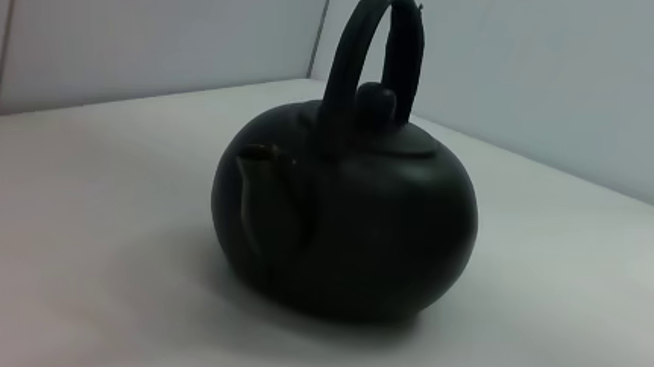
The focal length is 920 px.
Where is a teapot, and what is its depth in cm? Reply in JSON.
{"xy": [345, 210], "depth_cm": 40.7}
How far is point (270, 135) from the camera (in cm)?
43.6
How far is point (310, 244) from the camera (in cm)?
40.6
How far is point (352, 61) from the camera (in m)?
0.412
